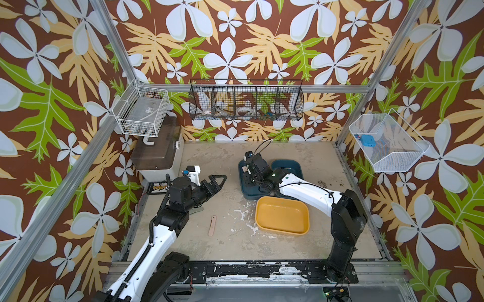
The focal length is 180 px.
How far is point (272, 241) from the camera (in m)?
0.839
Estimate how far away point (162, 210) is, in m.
0.582
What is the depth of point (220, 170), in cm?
109.1
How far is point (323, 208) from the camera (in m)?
0.512
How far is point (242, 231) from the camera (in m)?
0.868
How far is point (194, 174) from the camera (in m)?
0.701
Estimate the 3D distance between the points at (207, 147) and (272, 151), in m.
0.418
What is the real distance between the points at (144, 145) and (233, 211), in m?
0.558
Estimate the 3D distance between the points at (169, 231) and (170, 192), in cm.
11.0
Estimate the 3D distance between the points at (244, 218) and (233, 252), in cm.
16.2
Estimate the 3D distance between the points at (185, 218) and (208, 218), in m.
0.334
